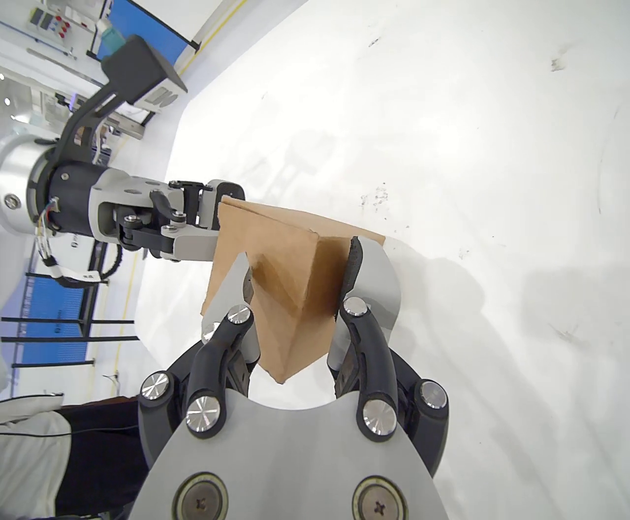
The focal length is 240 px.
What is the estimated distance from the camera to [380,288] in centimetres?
9.0

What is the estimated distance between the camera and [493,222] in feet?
0.476

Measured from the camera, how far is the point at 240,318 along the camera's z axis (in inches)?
3.31

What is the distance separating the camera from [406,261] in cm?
17.8

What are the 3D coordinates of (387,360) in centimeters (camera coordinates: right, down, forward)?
(2.3, 3.2, 6.9)

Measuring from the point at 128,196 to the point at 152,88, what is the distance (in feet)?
0.246

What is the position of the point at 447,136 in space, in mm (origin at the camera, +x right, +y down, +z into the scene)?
(104, -86, 170)

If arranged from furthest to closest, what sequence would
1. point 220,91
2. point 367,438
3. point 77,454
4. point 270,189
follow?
1. point 77,454
2. point 220,91
3. point 270,189
4. point 367,438

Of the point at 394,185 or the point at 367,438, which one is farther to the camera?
the point at 394,185

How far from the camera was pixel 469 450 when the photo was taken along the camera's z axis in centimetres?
13.1

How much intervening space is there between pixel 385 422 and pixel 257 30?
8.540 ft

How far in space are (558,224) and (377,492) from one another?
163mm

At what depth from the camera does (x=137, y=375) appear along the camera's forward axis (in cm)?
218.9

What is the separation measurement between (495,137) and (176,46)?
157.69 inches

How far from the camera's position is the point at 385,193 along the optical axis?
0.651 ft

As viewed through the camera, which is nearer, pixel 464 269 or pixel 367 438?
pixel 367 438

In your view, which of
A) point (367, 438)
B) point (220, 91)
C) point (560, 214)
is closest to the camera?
point (367, 438)

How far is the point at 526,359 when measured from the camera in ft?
0.405

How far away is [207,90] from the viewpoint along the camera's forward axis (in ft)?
1.666

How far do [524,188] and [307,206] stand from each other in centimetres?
18.3

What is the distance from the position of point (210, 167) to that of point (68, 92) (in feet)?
13.871

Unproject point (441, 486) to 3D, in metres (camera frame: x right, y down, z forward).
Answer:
(0.084, 0.147, 0.136)

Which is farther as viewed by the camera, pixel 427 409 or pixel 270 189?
pixel 270 189
